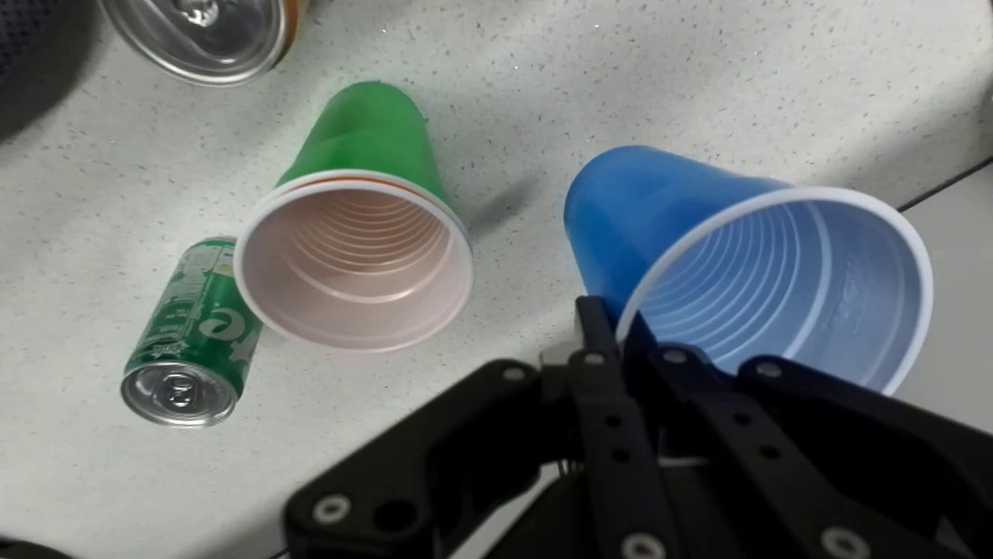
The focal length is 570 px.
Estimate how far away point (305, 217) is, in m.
0.251
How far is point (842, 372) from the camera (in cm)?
17.4
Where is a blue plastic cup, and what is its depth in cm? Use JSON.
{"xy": [659, 210], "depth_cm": 15.5}
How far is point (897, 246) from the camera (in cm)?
15.1
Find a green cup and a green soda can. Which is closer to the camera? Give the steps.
Green cup: pixel (372, 132), depth ~ 23.2 cm
Green soda can: pixel (202, 310), depth ~ 30.3 cm
Depths: 23.2 < 30.3
Closer: green cup
